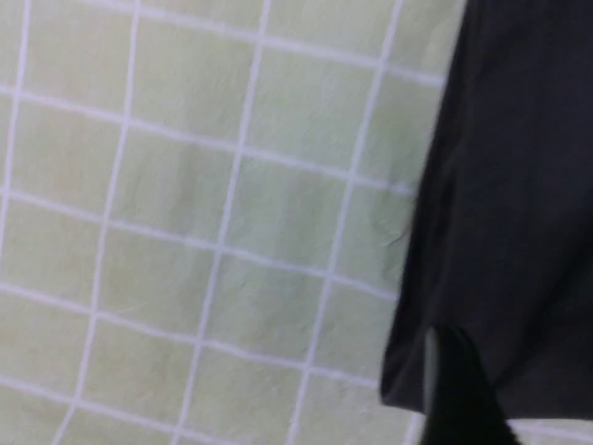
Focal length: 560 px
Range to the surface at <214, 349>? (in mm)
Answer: 231 millimetres.
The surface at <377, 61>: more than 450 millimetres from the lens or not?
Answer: No.
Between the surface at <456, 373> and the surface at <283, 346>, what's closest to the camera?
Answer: The surface at <456, 373>.
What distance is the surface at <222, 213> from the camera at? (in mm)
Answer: 218 millimetres.
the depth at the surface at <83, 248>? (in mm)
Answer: 235 millimetres.
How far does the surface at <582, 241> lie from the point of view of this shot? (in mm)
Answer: 184 millimetres.
